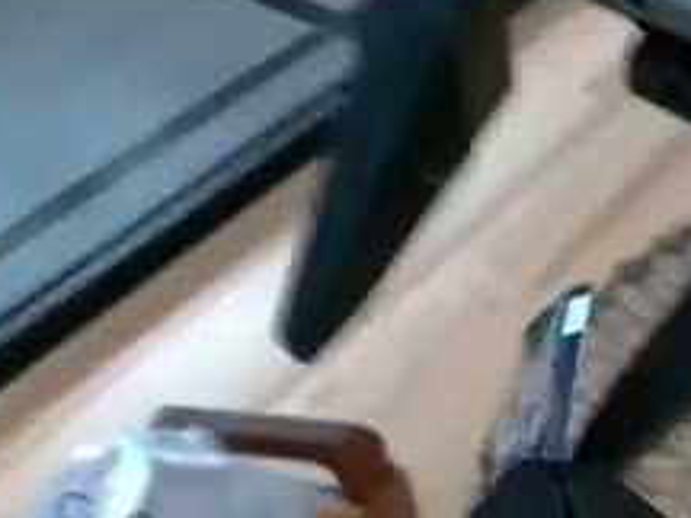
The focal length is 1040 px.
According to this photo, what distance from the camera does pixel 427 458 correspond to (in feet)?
1.144

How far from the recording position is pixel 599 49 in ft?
1.676

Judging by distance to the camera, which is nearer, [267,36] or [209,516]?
[209,516]

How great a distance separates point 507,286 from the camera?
40.2cm

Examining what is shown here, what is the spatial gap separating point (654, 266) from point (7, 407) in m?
0.254

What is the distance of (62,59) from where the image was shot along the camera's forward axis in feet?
7.942

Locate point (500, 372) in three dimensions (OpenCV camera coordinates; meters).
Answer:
(0.056, 0.041, 0.370)

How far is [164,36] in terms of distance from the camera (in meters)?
2.409

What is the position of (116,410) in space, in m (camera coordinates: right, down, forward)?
(-0.084, 0.058, 0.399)

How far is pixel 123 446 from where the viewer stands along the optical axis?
10.75 inches

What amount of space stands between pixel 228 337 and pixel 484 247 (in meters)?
0.108

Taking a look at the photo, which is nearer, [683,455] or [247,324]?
[683,455]

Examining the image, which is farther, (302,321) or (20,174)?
(20,174)

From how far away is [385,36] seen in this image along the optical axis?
0.522 feet

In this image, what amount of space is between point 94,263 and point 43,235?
1.563m

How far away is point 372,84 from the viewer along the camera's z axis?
15.8 centimetres

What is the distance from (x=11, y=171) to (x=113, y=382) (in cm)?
181.8

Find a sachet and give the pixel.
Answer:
(555, 362)
